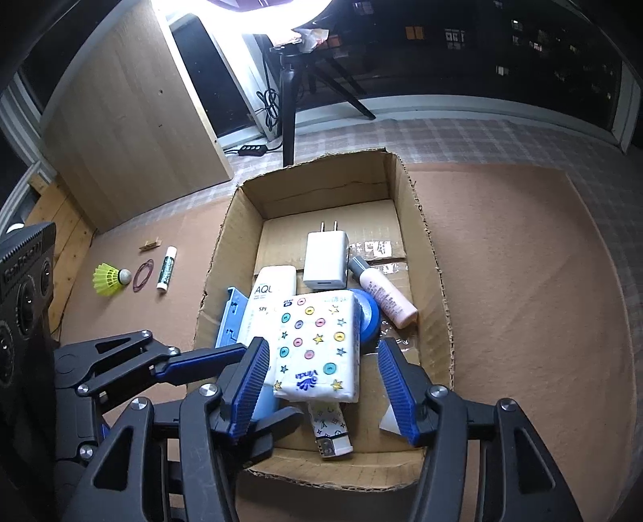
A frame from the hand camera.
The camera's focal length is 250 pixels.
The distance from the camera to the spot at pixel (394,235) is 0.23 m.
The distance from the camera to the spot at pixel (368,107) is 0.37 m.
The distance from the camera to the spot at pixel (341,203) is 0.26 m.
